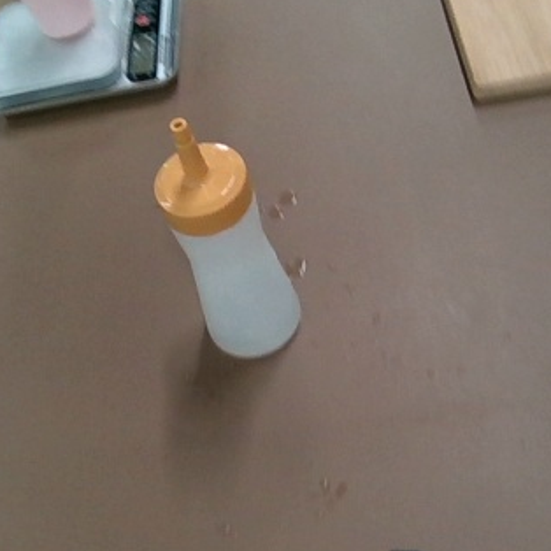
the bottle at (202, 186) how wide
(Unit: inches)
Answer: 1.9 in
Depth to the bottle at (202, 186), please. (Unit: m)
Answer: 0.370 m
